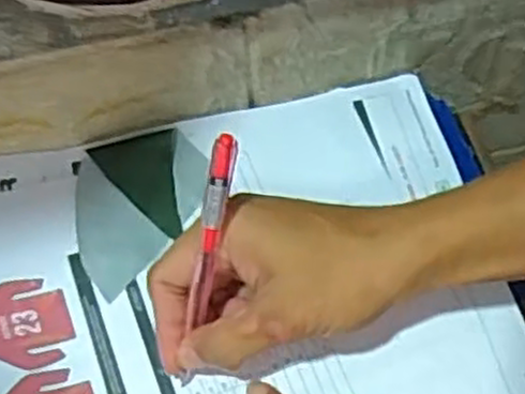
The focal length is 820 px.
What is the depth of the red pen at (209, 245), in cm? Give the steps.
Edges: (226, 133), (196, 330)
Actual span parallel to the image plane ~ 9.4 cm
Apparent span = sqrt((226 - 196)**2 + (330 - 133)**2) = 199 px
Depth = focal length * actual span / apparent span = 820 * 9.4 / 199 = 38.7 cm
